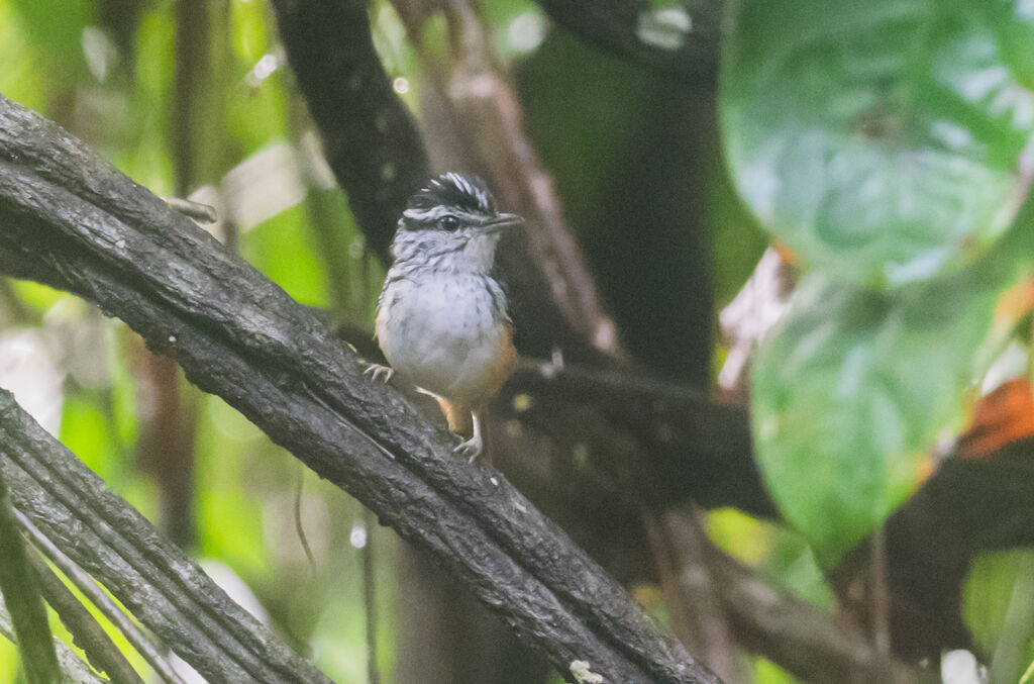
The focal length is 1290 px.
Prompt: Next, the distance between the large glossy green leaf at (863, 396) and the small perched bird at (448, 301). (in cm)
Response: 14.2 cm

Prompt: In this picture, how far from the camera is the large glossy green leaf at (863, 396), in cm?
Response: 33.3 cm

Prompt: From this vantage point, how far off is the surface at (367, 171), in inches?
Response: 16.7 in

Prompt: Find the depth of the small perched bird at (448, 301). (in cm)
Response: 41.8 cm

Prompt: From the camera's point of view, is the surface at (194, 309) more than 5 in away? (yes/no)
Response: Yes

